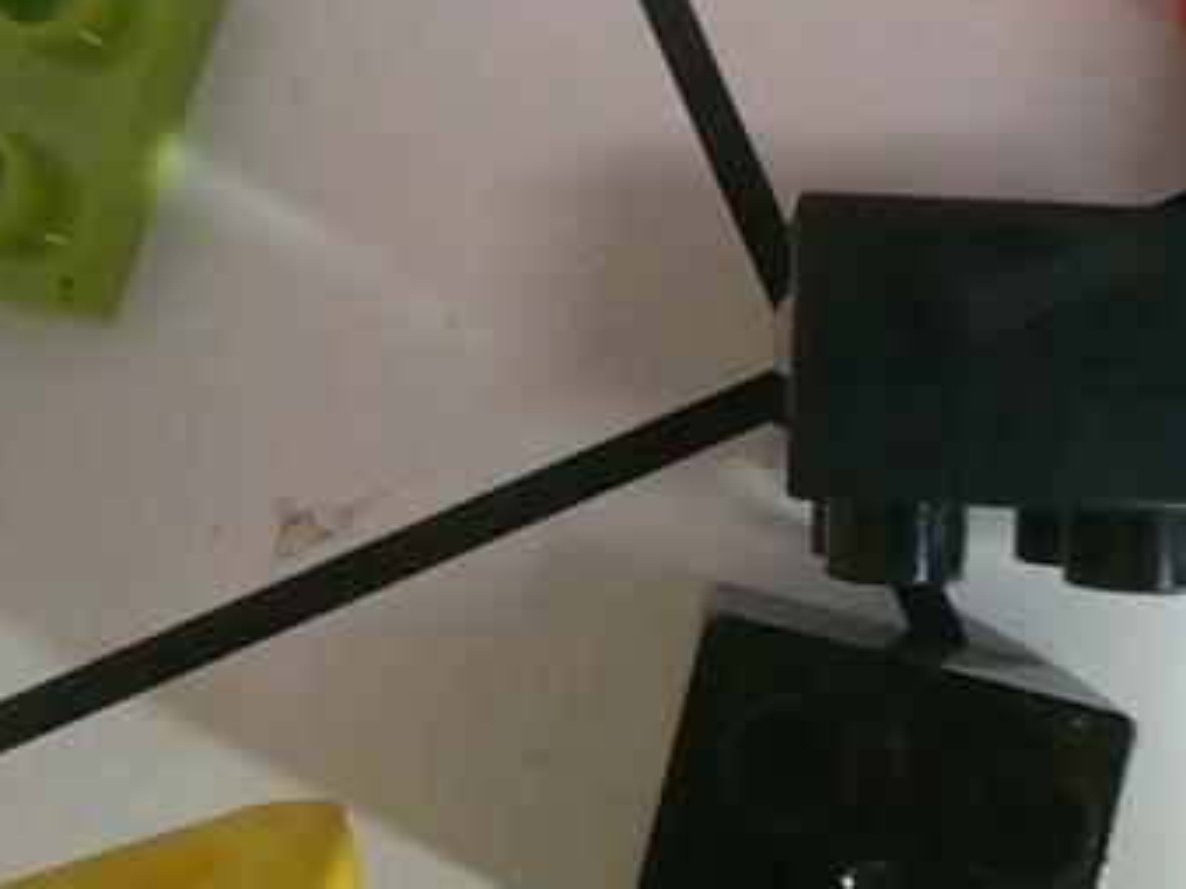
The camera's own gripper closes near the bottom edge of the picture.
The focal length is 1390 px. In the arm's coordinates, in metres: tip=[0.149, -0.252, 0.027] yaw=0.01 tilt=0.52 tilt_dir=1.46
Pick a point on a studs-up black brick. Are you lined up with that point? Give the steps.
Studs-up black brick: at (862, 866)
Spot straight below the gripper: (787, 869)
Error right in the picture ≈ 0.005 m
Error up in the picture ≈ 0.001 m
Picture right, in the arm's axes = (cos(yaw), sin(yaw)) = (cos(0.01), sin(0.01)) = (1.000, 0.010)
Picture up, in the arm's axes = (-sin(yaw), cos(yaw)) = (-0.010, 1.000)
Move = error right × picture right + error up × picture up = 0.005 × (1.000, 0.010) + 0.001 × (-0.010, 1.000) = (0.005, 0.001) m
New position = tip + move = (0.149, -0.252) + (0.005, 0.001) = (0.154, -0.251) m
Length of the move = √(0.005² + 0.001²) = 0.005 m
Lined up (within 0.02 m)? 0.005 < 0.02, so yes
